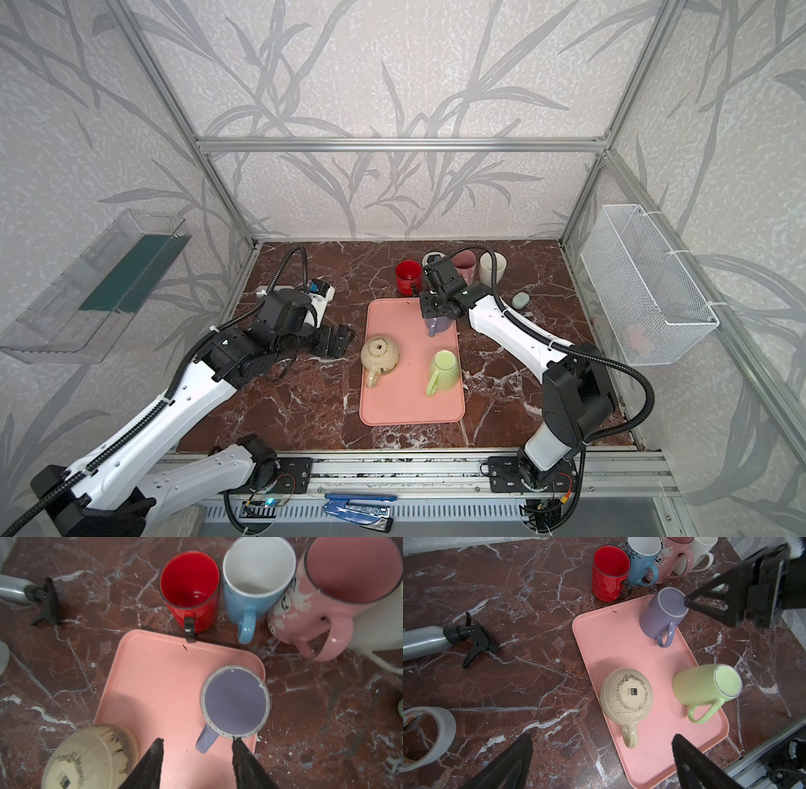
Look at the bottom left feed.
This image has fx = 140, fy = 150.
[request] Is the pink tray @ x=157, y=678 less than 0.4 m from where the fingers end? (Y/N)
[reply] Y
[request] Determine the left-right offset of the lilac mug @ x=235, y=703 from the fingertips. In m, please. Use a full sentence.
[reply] In the left-right direction, the lilac mug @ x=235, y=703 is displaced from the claw by 0.045 m to the right.
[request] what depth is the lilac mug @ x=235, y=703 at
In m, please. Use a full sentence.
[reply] The camera sees the lilac mug @ x=235, y=703 at a depth of 0.156 m.
